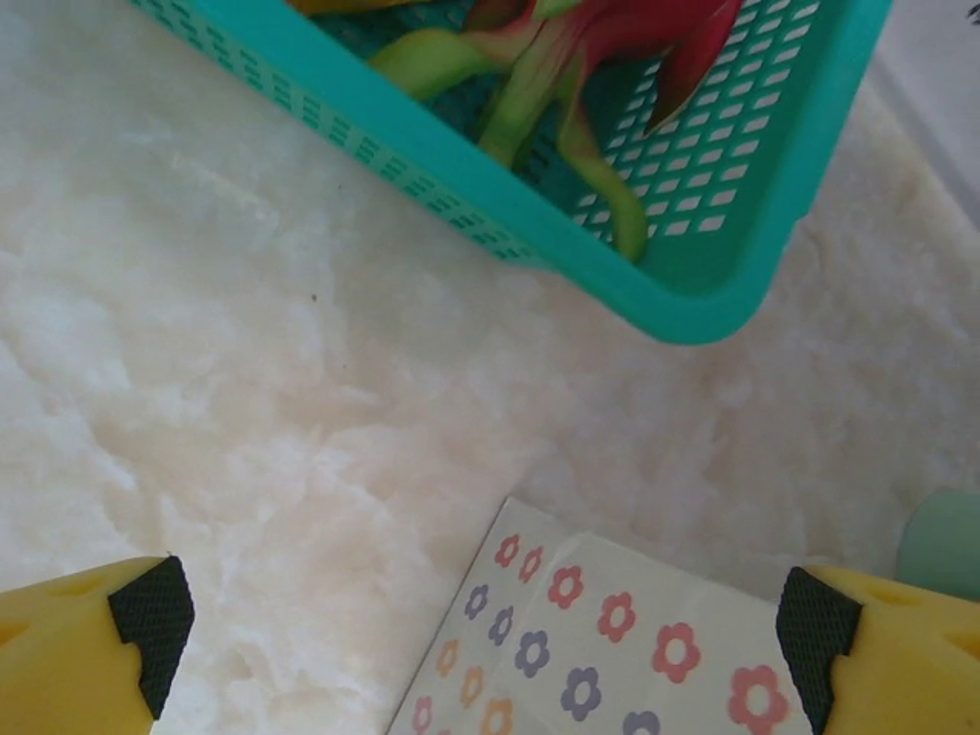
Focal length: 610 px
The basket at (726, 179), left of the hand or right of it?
right
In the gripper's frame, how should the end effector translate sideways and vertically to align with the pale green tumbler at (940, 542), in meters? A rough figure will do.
0.27 to the right, then 0.17 down
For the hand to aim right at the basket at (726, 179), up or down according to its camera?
up
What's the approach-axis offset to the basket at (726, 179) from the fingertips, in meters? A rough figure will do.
0.14
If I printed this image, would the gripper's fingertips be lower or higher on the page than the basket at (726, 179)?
lower
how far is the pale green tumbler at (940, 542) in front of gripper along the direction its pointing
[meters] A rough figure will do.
0.20
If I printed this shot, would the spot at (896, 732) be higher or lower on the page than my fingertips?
lower
